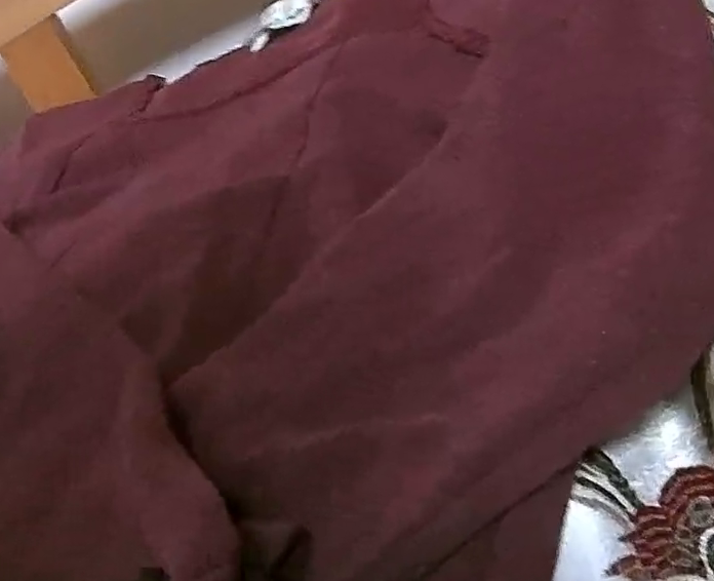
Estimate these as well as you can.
distance from camera to the spot at pixel (676, 134)? Tell me briefly.
6.9 inches or so.
distance from camera to the spot at pixel (268, 215)? Tell me briefly.
10.6 inches or so.
distance from camera to the spot at pixel (117, 107)? Tell me briefly.
17.8 inches or so.
distance from camera to the spot at pixel (460, 194)? Tell me briefly.
8.6 inches or so.
